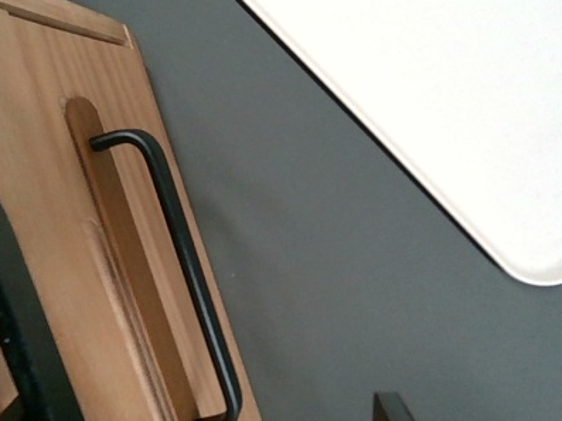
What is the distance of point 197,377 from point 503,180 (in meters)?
0.24

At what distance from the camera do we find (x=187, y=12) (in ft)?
1.23

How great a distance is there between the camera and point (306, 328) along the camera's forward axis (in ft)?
1.35

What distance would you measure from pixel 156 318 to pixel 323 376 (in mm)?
179

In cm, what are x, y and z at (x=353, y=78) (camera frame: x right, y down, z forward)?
(4.8, -8.8, 37.0)

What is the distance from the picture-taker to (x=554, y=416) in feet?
1.32

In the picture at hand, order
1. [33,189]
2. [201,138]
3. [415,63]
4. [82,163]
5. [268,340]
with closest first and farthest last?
[33,189] → [82,163] → [415,63] → [201,138] → [268,340]

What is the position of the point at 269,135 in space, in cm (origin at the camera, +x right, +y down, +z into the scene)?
(-0.8, -5.3, 38.5)

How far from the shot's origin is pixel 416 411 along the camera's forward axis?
1.356 feet

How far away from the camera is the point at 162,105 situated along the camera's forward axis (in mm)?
389

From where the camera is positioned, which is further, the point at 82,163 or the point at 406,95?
the point at 406,95

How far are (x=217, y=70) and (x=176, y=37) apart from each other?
0.04 metres

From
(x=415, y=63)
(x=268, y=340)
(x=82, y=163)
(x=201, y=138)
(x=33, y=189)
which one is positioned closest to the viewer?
(x=33, y=189)

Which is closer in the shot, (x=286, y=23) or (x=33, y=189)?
(x=33, y=189)

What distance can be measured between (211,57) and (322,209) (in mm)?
131

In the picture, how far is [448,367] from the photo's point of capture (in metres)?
0.40

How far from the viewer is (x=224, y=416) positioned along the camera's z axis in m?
0.29

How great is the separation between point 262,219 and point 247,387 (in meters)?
0.13

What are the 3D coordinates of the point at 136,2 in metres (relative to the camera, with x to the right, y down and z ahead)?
(-0.101, -0.146, 0.376)

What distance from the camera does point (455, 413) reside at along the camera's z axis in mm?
410

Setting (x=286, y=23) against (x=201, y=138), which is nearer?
(x=286, y=23)

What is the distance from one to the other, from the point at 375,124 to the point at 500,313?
0.523 ft

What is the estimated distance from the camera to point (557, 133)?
0.36 metres
